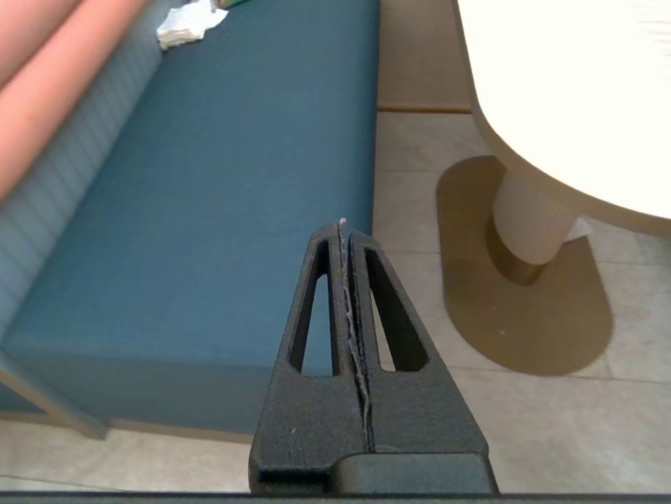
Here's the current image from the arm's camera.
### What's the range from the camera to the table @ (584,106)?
Looks like 41.8 cm.

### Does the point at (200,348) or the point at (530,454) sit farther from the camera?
The point at (530,454) is further away.

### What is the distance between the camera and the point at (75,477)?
It's 92.5 cm away.

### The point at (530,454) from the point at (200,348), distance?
Close to 75.9 cm.

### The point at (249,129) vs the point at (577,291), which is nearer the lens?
That's the point at (249,129).

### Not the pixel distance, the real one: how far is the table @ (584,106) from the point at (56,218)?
That's roughly 70.5 cm.

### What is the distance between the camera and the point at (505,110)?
Roughly 40.7 cm from the viewpoint.

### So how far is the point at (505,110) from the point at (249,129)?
My estimate is 54.2 cm.

